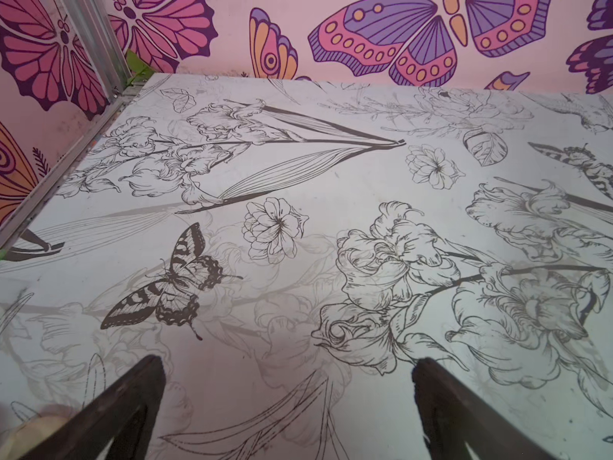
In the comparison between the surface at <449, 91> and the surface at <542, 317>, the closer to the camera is the surface at <542, 317>.
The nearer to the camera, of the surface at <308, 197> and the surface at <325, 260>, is the surface at <325, 260>.
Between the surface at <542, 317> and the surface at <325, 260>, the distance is 5.9 in.
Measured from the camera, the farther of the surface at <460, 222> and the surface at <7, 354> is the surface at <460, 222>.
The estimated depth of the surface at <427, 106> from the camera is 13.6 in.
